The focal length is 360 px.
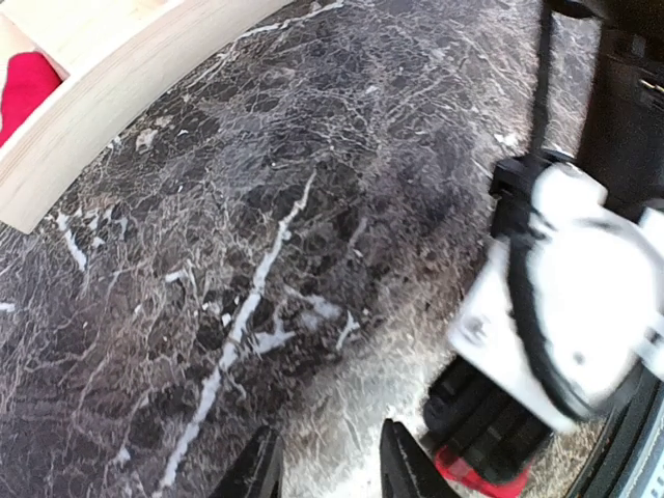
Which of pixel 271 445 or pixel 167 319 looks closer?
pixel 271 445

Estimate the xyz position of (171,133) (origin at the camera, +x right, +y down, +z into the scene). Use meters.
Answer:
(-0.085, -0.066, 0.181)

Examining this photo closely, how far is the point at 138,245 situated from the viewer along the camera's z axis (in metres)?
0.163

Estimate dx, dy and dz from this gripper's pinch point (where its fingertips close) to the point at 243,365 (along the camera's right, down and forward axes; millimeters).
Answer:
(-39, 1, 64)

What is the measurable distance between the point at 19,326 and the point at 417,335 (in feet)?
0.703

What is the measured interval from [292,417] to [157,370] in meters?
0.067

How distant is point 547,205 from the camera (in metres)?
0.085

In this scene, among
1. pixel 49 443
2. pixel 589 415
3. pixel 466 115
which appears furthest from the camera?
pixel 466 115

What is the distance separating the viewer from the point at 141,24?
137mm

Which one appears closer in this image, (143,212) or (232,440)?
(232,440)

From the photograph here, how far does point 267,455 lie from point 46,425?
15.4 centimetres

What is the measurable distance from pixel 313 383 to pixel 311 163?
110 mm

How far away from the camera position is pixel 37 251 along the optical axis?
155 millimetres

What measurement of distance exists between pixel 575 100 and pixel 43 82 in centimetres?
38.3

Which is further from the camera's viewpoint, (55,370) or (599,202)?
(55,370)

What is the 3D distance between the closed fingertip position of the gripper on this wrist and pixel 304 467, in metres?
0.073

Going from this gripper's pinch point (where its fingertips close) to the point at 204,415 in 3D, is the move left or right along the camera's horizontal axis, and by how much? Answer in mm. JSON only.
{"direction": "left", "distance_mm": 57}

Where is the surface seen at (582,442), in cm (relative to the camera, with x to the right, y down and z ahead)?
(16.0, 11.8, 15.8)

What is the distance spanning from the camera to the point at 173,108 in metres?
0.185

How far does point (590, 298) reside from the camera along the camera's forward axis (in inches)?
2.43

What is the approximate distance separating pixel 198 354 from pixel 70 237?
0.097 m

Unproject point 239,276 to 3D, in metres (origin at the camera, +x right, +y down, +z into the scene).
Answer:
(-0.040, 0.012, 0.165)

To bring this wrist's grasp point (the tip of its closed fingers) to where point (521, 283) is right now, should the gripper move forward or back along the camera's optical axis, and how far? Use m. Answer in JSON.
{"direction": "back", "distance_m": 0.024}

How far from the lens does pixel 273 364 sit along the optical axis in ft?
0.512

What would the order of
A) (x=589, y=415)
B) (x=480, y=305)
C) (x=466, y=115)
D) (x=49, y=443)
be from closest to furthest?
1. (x=589, y=415)
2. (x=480, y=305)
3. (x=49, y=443)
4. (x=466, y=115)

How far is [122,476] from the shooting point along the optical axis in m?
0.132

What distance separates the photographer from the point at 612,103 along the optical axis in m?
0.073
